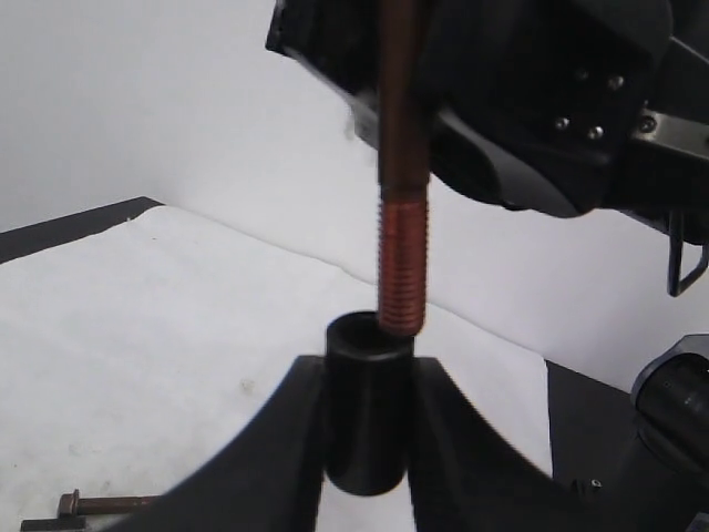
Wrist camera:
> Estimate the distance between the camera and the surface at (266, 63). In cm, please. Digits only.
71.2
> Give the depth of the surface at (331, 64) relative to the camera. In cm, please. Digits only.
10.1
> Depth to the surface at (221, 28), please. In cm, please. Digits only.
71.2
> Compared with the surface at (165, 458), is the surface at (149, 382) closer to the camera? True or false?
False.
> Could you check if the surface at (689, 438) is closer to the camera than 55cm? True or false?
True.
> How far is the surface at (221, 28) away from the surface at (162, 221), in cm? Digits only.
28.1
